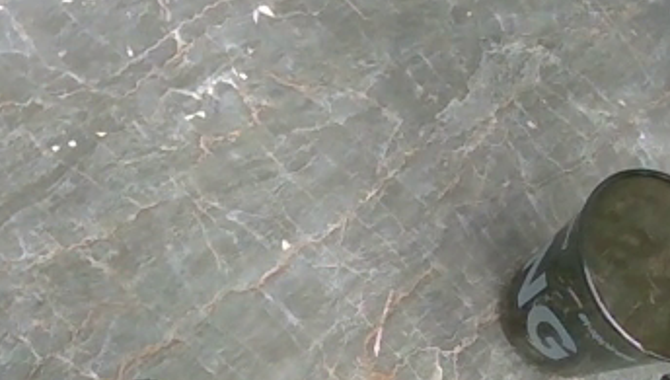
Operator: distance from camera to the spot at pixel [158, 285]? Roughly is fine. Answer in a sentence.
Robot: The spot at pixel [158, 285] appears at a camera distance of 15 inches.
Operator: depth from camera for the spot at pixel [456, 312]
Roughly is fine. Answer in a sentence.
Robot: The spot at pixel [456, 312] appears at a camera distance of 16 inches.
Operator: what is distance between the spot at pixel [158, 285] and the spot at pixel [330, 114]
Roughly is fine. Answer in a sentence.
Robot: The distance of the spot at pixel [158, 285] from the spot at pixel [330, 114] is about 5 inches.
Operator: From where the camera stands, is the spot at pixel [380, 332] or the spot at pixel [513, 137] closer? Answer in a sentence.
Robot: When the spot at pixel [380, 332] and the spot at pixel [513, 137] are compared by distance to the camera, the closer is the spot at pixel [380, 332].
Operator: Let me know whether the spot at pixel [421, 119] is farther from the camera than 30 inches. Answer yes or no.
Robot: No.
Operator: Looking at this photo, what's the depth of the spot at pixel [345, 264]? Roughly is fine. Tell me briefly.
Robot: The spot at pixel [345, 264] sits 16 inches from the camera.
